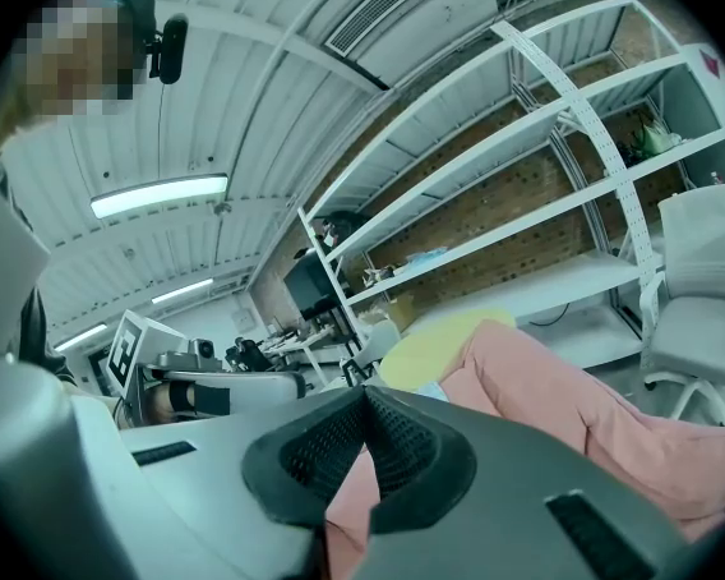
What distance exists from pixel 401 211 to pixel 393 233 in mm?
664

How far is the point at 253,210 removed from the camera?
2.607 m

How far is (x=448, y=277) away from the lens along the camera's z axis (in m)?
1.801

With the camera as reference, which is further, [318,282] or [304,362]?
[304,362]

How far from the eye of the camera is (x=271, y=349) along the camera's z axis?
3802 millimetres

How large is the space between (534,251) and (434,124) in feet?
4.148

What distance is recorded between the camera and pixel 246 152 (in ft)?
5.787

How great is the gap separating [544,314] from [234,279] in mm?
5990

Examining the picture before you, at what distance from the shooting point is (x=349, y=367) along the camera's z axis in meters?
1.506

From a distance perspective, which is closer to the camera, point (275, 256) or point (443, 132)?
point (443, 132)

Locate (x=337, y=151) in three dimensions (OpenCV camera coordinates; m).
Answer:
(-0.306, -1.656, 2.030)

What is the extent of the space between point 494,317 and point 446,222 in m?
1.199

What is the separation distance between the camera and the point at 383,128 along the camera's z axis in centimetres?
169.0

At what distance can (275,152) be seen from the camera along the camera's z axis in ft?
6.500

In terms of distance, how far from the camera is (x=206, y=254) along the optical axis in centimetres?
321.4

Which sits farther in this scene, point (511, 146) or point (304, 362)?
point (304, 362)

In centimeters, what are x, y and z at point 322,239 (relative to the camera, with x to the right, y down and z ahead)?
(-36.5, -45.7, 170.7)
